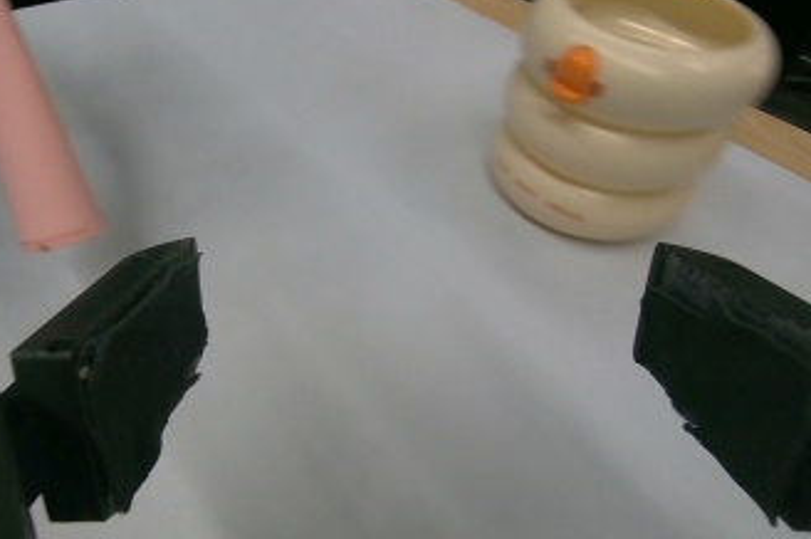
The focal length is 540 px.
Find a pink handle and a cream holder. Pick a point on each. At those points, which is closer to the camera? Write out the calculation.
Pink handle: at (58, 218), depth ≈ 18.2 cm
Cream holder: at (611, 159), depth ≈ 22.6 cm
Comparison: 18.2 < 22.6
Closer: pink handle
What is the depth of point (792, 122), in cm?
147.4
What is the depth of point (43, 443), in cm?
6.4
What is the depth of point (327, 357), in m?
0.215
